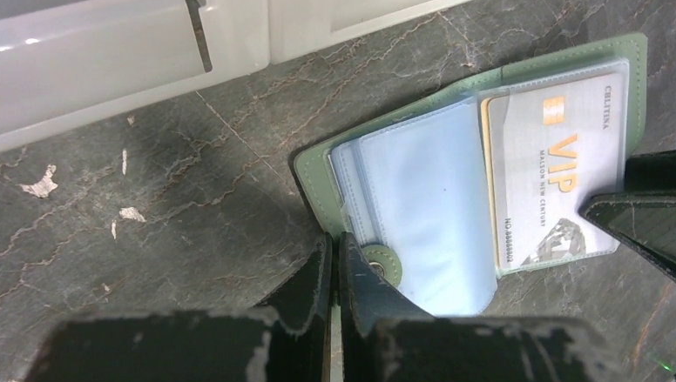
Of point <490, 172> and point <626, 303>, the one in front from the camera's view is point <490, 172>.
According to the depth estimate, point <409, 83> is 15 centimeters from the camera.
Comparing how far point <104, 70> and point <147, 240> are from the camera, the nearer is point <104, 70>.
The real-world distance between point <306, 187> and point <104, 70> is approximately 8 centimeters.
